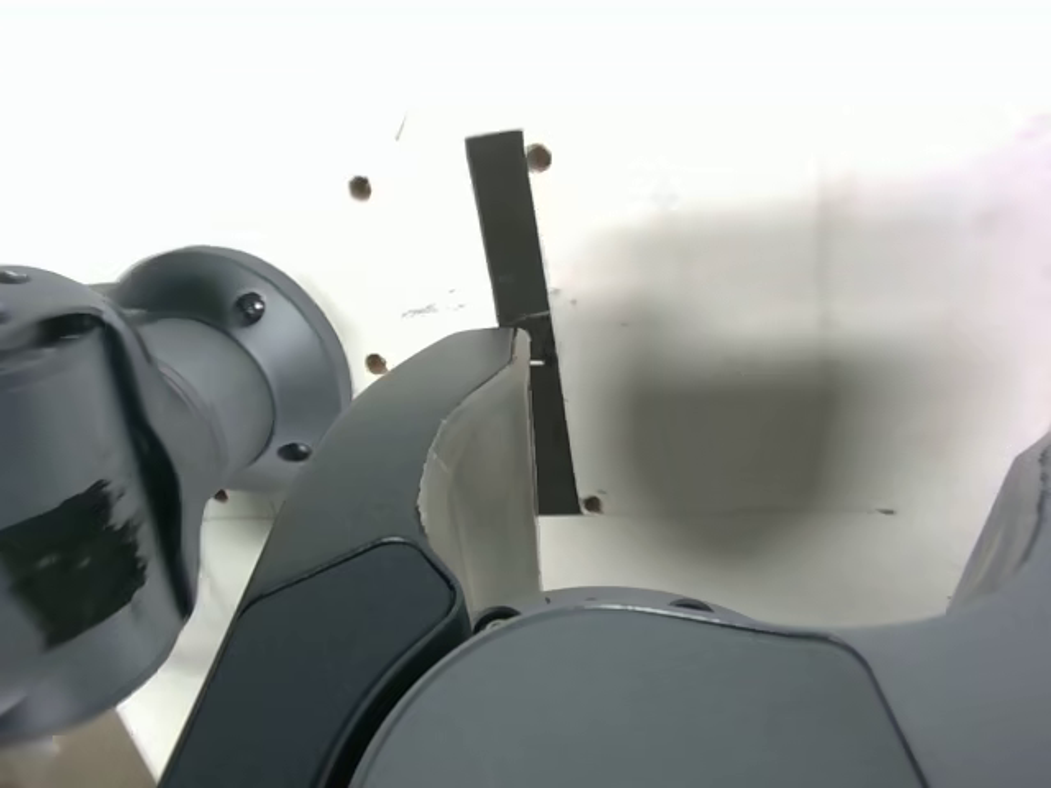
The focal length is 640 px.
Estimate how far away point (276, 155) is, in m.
0.225
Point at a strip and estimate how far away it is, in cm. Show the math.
Position in the image: (524, 314)
Endpoints: (493, 134), (552, 513)
Size in pixels = √((552 - 493)² + (513 - 134)²) = 384 px
Real size ≈ 14.8 cm
Distance = focal length · real size / size in pixels = 640 · 14.8 / 384 = 24.7 cm
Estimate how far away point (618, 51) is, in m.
0.193
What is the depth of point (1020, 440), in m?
0.219
